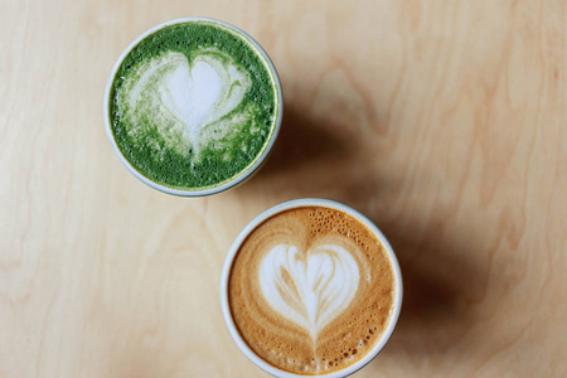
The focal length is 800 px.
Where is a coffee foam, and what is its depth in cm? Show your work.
Pixel: (311, 290)
Edges: (304, 373), (318, 208)
Apparent span = √((318 - 304)² + (373 - 208)²) = 166 px
Physical span ≈ 8.3 cm
Distance from the camera = focal length × physical span / apparent span = 800 × 8.3 / 166 = 40.0 cm
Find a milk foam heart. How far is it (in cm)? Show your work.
Pixel: (188, 97)
Edges: (124, 98), (245, 93)
Apparent span = √((245 - 124)² + (98 - 93)²) = 121 px
Physical span ≈ 6.3 cm
Distance from the camera = focal length × physical span / apparent span = 800 × 6.3 / 121 = 41.7 cm
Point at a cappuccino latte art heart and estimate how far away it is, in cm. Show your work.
Pixel: (309, 284)
Edges: (258, 280), (357, 287)
Apparent span = √((357 - 258)² + (287 - 280)²) = 99 px
Physical span ≈ 5.0 cm
Distance from the camera = focal length × physical span / apparent span = 800 × 5.0 / 99 = 40.4 cm
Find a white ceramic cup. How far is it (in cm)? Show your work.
Pixel: (208, 188)
Edges: (103, 105), (280, 122)
Apparent span = √((280 - 103)² + (122 - 105)²) = 178 px
Physical span ≈ 8.9 cm
Distance from the camera = focal length × physical span / apparent span = 800 × 8.9 / 178 = 40.0 cm
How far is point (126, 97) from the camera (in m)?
0.414
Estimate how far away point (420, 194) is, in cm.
44.2
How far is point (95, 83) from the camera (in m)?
0.454
